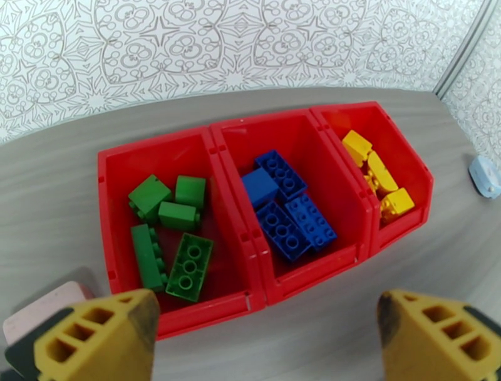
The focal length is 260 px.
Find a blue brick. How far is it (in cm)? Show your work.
Pixel: (291, 184)
Endpoints: (267, 153), (296, 196)
Apparent size = √((296 − 267)² + (196 − 153)²) = 52 px
Physical size ≈ 6.3 cm
Distance from the camera = focal length × physical size / apparent size = 260 × 6.3 / 52 = 31.5 cm
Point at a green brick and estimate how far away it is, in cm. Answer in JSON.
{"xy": [190, 266], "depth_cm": 24.0}
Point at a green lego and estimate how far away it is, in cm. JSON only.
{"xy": [146, 197], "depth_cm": 25.2}
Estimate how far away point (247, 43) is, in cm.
36.9
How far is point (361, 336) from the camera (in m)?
0.240
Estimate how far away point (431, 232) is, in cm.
32.9
